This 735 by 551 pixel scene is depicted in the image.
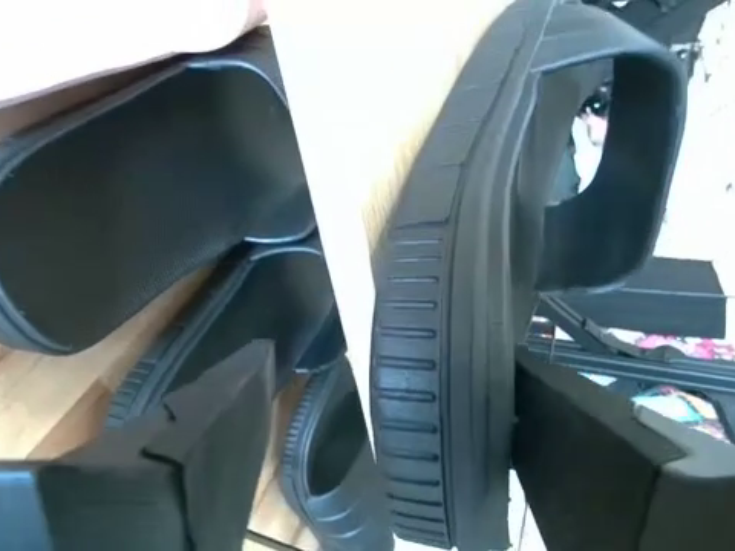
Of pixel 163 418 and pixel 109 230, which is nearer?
pixel 163 418

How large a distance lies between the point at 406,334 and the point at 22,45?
159 mm

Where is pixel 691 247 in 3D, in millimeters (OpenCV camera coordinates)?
(2423, -212, 3788)

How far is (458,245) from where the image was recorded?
0.335 ft

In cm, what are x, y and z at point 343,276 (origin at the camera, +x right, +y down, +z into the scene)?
(-0.6, 0.0, 12.6)

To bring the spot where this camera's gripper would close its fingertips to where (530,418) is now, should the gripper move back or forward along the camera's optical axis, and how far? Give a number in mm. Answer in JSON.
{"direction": "back", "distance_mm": 21}

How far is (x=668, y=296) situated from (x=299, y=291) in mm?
3076

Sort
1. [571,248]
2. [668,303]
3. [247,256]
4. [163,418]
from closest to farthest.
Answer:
[163,418]
[571,248]
[247,256]
[668,303]

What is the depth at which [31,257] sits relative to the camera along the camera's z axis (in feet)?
0.52

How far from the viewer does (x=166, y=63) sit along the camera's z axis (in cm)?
21.5

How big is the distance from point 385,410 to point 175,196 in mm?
165

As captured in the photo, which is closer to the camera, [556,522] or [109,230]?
[556,522]

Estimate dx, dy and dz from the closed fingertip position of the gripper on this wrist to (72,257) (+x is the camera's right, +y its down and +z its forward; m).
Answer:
(-0.113, -0.026, 0.065)

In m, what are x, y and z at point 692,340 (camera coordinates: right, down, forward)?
(1.811, 0.363, 2.812)

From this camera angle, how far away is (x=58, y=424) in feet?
0.67

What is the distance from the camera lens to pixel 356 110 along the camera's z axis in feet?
0.37

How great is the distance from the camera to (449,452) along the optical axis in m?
0.09

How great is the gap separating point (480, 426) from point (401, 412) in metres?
0.01

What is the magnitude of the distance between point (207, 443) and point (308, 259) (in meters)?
0.25

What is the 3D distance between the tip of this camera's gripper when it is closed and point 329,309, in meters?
0.24

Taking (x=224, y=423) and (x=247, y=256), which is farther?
(x=247, y=256)

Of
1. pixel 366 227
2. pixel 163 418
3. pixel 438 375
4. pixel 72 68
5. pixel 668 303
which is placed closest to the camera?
pixel 163 418

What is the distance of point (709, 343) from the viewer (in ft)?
9.12

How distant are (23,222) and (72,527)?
155 mm

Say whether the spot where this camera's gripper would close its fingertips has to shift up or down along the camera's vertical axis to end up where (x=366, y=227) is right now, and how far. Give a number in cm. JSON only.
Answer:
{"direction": "up", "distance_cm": 3.2}

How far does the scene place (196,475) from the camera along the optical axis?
2.42 inches

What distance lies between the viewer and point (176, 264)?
0.736 ft
